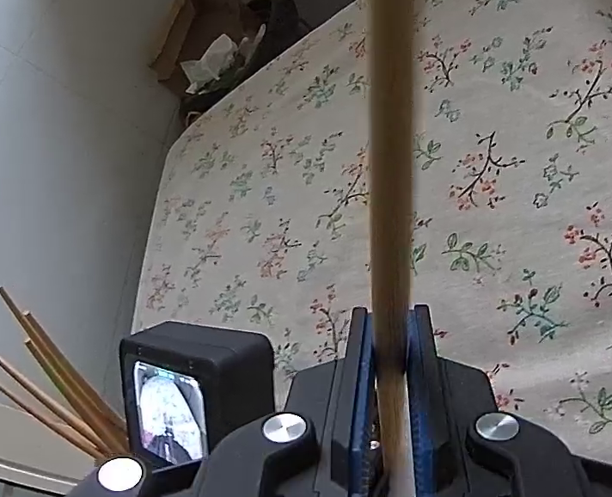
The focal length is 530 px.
The z-distance from the camera to pixel (321, 115) is 49.2 centimeters.
Pixel (72, 229) is at a depth of 73.3 centimeters.
Pixel (292, 354) lies at a distance from pixel (220, 309) of about 12.6 centimeters.
Pixel (292, 354) lies at roughly 40.3 centimeters from the camera.
Along the camera's viewing axis, pixel (82, 429) is 37.1 centimeters out.
Between pixel (7, 345) and pixel (220, 309), the one more in the foreground is pixel (220, 309).
Measured in 3D, the distance from pixel (72, 229) to pixel (321, 115) is 44.7 centimeters.
The scene depth at pixel (513, 198) is 30.2 centimeters.
